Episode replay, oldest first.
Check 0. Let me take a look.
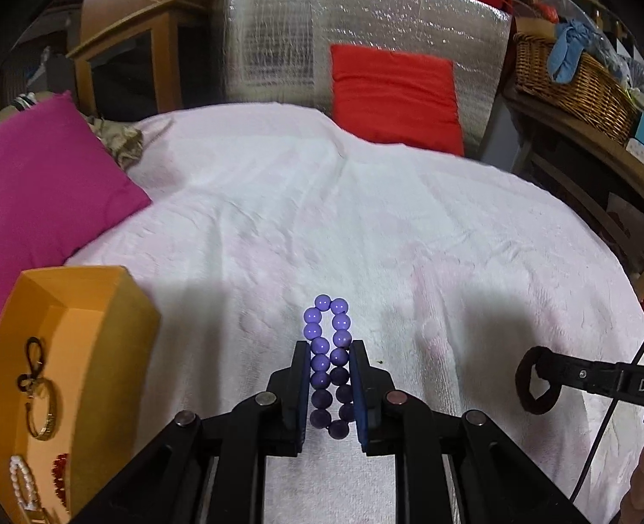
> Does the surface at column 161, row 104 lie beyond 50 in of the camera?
No
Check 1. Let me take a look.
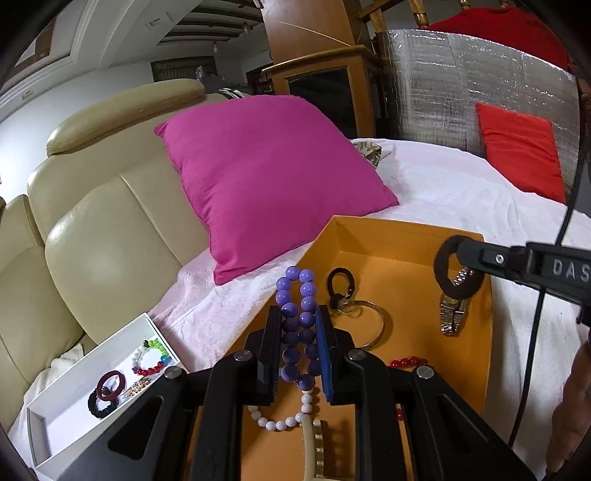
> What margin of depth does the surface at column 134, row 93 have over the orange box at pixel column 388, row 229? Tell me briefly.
The surface at column 134, row 93 is 3.7 in farther back.
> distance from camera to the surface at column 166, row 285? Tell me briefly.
I'd estimate 13.2 in.
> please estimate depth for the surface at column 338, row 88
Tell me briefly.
27.5 in or so.
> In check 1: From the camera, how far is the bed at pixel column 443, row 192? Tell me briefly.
About 17.8 in.
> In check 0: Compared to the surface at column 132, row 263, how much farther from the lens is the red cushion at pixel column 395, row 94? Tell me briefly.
15.2 in, approximately.
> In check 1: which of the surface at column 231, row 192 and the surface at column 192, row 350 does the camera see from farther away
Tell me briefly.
The surface at column 231, row 192.
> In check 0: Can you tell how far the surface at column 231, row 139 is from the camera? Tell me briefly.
Somewhere near 16.6 in.
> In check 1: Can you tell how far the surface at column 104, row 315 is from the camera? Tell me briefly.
It's 10.9 in away.
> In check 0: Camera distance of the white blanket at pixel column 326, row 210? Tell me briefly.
It's 12.2 in away.
